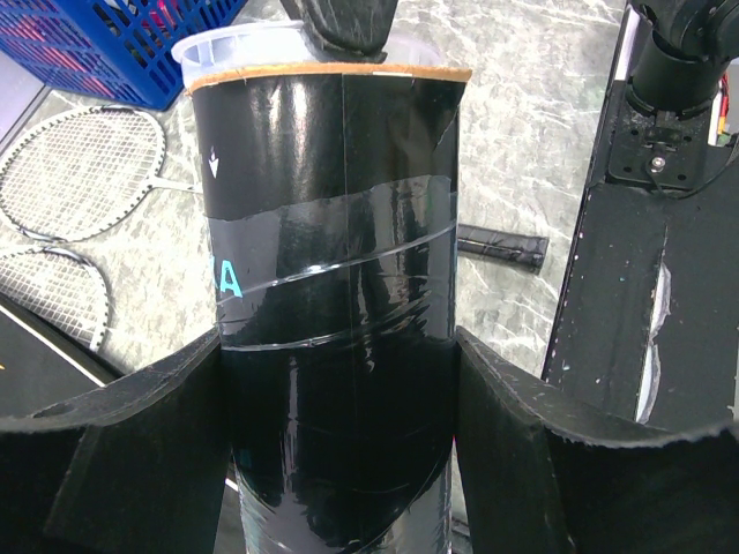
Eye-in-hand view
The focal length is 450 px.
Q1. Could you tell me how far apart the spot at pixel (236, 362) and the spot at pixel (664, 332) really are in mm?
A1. 326 mm

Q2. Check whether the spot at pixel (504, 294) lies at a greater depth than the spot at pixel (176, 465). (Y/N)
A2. Y

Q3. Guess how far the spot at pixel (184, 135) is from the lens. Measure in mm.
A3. 529 mm

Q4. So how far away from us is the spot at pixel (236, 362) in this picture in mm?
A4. 106 mm

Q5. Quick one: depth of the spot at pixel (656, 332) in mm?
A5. 323 mm

